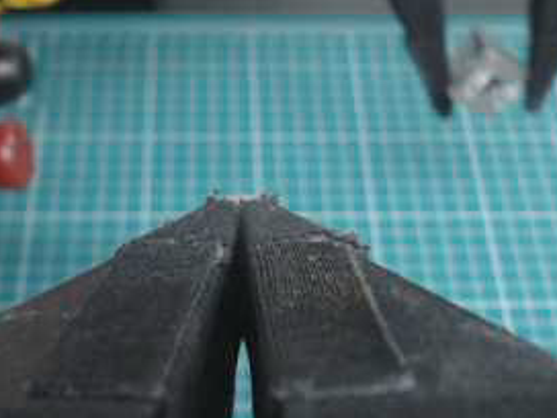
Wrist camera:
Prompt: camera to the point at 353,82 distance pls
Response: 62.2 cm

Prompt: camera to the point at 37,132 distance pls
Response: 58.9 cm

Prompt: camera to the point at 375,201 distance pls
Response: 57.0 cm

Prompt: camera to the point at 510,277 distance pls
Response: 54.4 cm

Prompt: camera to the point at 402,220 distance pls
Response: 56.4 cm

